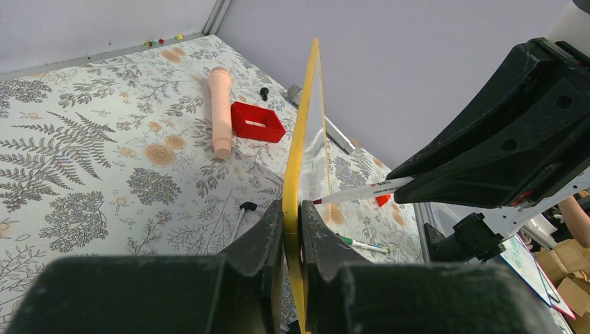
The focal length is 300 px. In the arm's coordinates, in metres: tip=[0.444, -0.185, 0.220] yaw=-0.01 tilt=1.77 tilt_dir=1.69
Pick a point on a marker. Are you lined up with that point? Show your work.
Marker: pixel (378, 189)
Going straight down, the gripper lands: below the image
Error right in the image ≈ 0.072 m
Error up in the image ≈ 0.058 m
Image right, in the arm's axes = (cos(yaw), sin(yaw)) = (cos(-0.01), sin(-0.01)) = (1.000, -0.010)
Image up, in the arm's axes = (-sin(yaw), cos(yaw)) = (0.010, 1.000)
Move = error right × image right + error up × image up = 0.072 × (1.000, -0.010) + 0.058 × (0.010, 1.000) = (0.073, 0.057) m
Goal = tip + move = (0.444, -0.185) + (0.073, 0.057) = (0.517, -0.128) m
Distance to move = √(0.073² + 0.057²) = 0.093 m
Lined up (within 0.02 m)? 0.093 ≥ 0.02, so no
